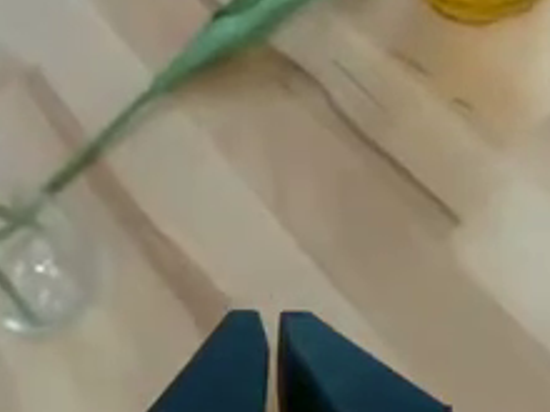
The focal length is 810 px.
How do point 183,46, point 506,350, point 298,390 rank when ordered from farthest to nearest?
1. point 183,46
2. point 506,350
3. point 298,390

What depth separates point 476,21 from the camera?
37.5 cm

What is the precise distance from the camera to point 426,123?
1.178ft

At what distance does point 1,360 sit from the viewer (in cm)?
35.3

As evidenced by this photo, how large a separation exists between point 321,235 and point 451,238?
0.053 metres

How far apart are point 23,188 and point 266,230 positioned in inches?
5.08

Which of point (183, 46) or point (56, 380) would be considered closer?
point (56, 380)

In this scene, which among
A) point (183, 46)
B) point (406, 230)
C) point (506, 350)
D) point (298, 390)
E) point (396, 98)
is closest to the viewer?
point (298, 390)

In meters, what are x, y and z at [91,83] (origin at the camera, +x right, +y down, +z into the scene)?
(-0.096, -0.063, 0.415)

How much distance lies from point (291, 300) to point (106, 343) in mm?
82

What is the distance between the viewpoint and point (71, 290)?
361 mm

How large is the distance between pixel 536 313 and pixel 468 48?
4.99 inches

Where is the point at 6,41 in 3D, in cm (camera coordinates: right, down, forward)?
(-15.1, -9.3, 44.5)

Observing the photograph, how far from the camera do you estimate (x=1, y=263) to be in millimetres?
377

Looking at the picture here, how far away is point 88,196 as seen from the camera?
38.3cm

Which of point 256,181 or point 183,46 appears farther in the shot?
point 183,46

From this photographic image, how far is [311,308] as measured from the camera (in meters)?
0.331

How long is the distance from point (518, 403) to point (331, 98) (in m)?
0.157

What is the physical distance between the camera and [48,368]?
13.60 inches

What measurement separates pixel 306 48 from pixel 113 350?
169mm

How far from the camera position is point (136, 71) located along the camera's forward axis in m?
0.412

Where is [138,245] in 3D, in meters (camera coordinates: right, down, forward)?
(-0.062, 0.018, 0.364)
